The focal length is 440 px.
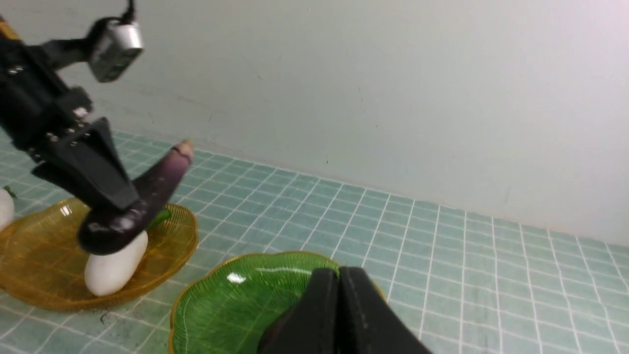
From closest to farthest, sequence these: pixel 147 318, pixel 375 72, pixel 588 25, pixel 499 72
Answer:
pixel 147 318 → pixel 588 25 → pixel 499 72 → pixel 375 72

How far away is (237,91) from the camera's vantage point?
903 millimetres

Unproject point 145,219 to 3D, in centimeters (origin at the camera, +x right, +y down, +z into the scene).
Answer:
(-14.9, 2.8, 37.2)

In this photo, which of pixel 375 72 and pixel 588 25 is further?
pixel 375 72

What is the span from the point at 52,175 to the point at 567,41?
2.300ft

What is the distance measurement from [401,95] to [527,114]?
21.0cm

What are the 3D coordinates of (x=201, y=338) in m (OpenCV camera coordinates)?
(-0.136, 0.169, 0.494)

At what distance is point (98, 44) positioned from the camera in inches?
15.34

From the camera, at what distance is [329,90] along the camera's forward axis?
839 mm

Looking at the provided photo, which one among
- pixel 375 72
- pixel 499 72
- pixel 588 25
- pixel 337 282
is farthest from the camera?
pixel 375 72

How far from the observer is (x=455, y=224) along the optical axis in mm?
804

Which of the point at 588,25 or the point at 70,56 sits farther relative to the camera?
the point at 588,25

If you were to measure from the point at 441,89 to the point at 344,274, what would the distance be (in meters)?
0.716

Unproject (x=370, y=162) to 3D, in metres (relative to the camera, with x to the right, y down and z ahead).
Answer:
(0.091, -0.044, 0.881)

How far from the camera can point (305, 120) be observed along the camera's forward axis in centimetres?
88.4

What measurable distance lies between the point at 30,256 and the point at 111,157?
0.325 metres

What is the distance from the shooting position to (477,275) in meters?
0.673

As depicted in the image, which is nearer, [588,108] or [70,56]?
[70,56]

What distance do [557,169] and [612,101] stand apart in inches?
5.34

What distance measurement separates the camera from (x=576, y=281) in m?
0.682

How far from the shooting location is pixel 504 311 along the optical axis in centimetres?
60.6

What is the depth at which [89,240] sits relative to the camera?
13.69 inches

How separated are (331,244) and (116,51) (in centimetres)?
43.1
